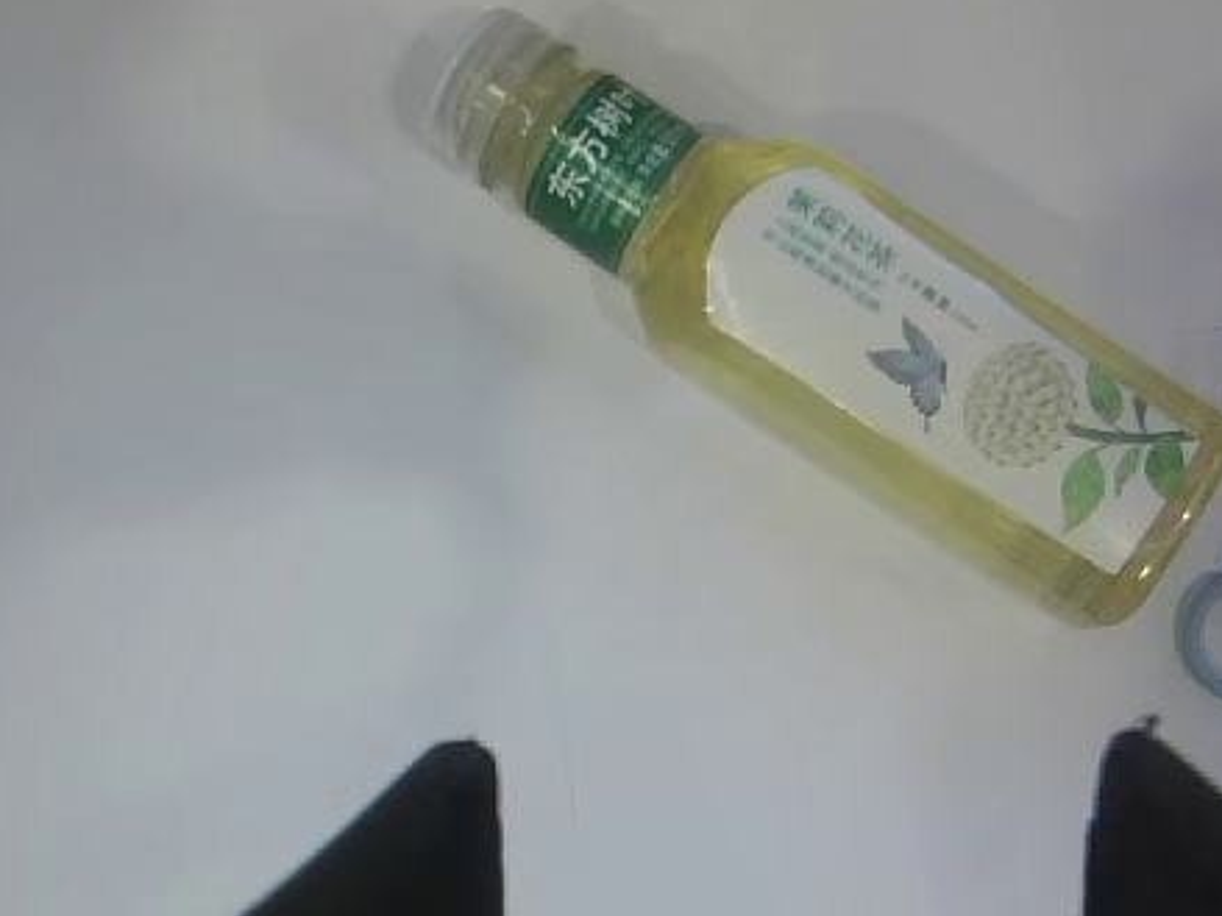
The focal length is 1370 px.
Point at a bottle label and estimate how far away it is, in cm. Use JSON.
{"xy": [819, 282], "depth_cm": 31.0}
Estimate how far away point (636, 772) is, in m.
0.36
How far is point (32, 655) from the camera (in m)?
0.35
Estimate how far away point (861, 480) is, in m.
0.37
